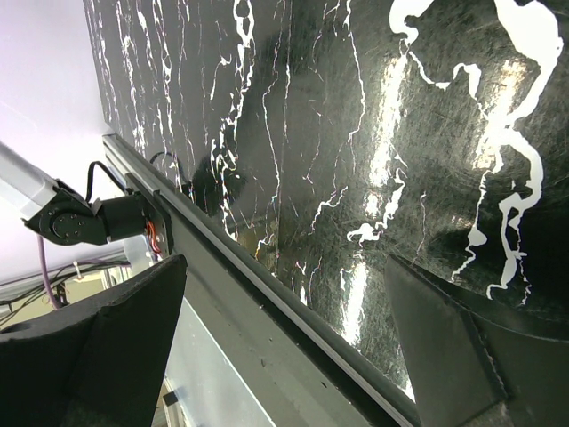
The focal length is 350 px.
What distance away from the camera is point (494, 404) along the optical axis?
2.83 inches

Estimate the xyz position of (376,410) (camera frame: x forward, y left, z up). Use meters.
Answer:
(0.217, -0.056, -0.121)

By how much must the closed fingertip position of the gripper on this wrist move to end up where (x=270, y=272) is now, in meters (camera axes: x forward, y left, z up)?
(0.126, 0.012, -0.024)

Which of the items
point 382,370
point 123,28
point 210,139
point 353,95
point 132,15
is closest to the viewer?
point 353,95

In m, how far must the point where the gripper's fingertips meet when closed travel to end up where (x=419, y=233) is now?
0.062

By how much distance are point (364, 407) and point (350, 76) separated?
0.198 metres

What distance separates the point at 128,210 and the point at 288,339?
34.3 cm

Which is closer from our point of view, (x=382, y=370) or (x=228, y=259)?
(x=382, y=370)

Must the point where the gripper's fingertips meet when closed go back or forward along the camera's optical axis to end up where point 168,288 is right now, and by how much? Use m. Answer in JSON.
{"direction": "back", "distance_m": 0.021}

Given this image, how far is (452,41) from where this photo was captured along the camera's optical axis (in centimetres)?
12.4

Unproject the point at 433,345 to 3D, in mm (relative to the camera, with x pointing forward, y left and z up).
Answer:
(102, -43, -38)

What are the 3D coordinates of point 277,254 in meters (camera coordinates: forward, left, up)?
(0.259, 0.008, -0.028)

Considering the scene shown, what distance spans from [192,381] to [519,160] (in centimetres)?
60.5

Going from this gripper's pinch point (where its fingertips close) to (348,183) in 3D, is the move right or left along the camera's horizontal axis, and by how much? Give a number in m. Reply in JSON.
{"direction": "right", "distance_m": 0.034}

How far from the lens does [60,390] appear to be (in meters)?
0.068

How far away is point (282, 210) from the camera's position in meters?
0.240

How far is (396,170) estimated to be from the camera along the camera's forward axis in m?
0.156

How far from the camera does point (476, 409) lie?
79 mm

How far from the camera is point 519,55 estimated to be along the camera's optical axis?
0.355 feet

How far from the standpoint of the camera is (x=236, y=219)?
0.991 feet

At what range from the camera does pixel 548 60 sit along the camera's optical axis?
0.103 meters

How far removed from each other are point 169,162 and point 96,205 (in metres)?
0.154

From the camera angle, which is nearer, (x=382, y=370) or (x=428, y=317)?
(x=428, y=317)

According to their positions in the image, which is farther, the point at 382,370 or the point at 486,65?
the point at 382,370

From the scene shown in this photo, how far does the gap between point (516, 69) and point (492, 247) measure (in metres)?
0.062

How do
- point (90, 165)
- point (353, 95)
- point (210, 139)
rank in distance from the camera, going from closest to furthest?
point (353, 95)
point (210, 139)
point (90, 165)

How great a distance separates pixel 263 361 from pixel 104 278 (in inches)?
45.07
